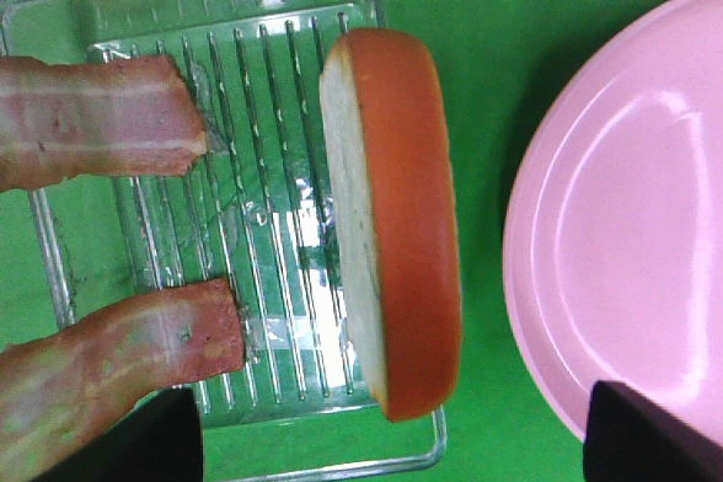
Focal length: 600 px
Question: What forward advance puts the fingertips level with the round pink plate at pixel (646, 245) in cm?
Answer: 13.9 cm.

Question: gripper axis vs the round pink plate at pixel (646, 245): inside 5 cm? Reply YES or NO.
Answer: NO.

